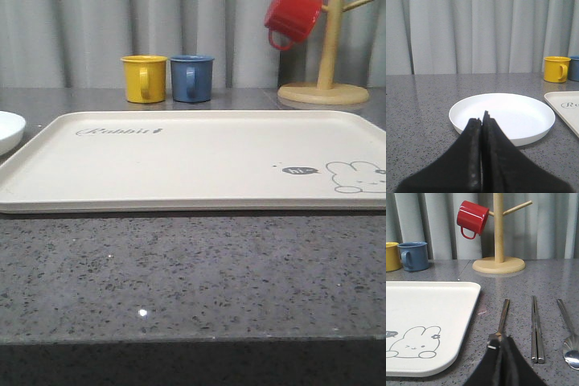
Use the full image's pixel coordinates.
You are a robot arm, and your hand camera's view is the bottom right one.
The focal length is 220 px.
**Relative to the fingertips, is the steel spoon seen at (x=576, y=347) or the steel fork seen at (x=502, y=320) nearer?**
steel spoon

